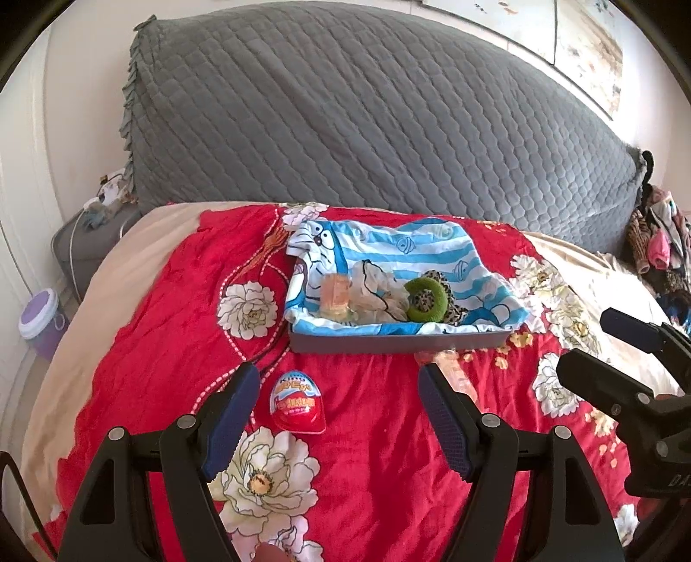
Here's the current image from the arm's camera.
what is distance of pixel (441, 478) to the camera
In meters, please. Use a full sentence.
Pixel (441, 478) sits 0.204 meters from the camera.

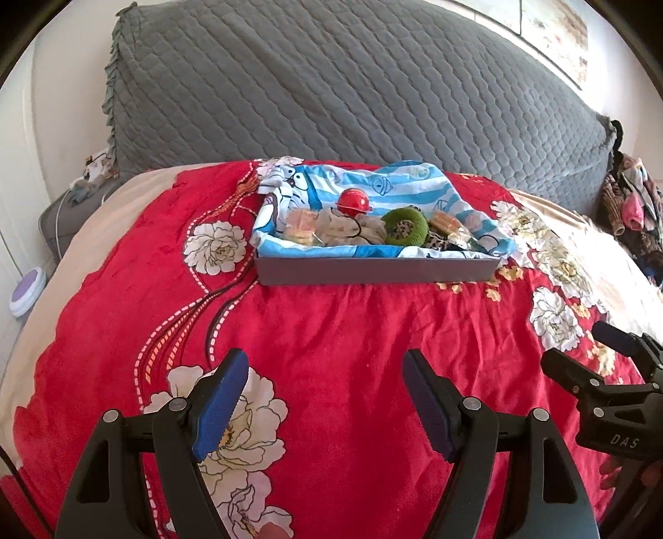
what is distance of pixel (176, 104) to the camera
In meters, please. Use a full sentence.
Pixel (176, 104) sits 0.444 meters from the camera.

